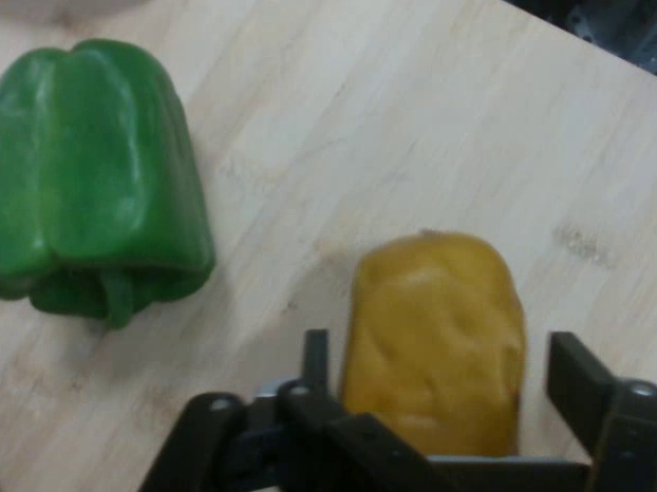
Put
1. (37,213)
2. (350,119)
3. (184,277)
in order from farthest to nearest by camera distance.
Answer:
1. (350,119)
2. (184,277)
3. (37,213)

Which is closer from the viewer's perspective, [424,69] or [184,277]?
[184,277]

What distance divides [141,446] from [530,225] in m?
0.16

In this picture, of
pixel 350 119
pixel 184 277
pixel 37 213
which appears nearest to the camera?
pixel 37 213

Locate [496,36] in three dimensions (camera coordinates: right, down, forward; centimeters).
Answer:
(6.5, -8.2, 24.9)

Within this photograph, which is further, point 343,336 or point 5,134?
point 343,336

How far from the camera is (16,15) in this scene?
0.878ft

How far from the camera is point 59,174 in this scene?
0.600 ft

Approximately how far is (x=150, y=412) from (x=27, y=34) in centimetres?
16.3

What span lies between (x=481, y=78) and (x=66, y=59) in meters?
0.15

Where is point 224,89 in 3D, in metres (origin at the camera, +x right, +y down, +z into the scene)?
(-0.041, -0.062, 0.254)

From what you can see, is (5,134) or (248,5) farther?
(248,5)

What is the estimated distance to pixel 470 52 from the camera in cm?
24.9

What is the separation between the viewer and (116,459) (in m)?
0.23

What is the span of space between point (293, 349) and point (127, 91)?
10.4 cm

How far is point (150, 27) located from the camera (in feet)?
0.86

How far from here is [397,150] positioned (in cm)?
24.3

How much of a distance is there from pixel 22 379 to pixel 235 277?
0.09m

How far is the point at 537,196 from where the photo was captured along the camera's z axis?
0.772ft

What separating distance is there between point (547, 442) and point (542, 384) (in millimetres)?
19

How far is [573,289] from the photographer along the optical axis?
22.8 cm

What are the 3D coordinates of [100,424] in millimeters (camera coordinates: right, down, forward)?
(-81, 64, 231)

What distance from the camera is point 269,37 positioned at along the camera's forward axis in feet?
0.84
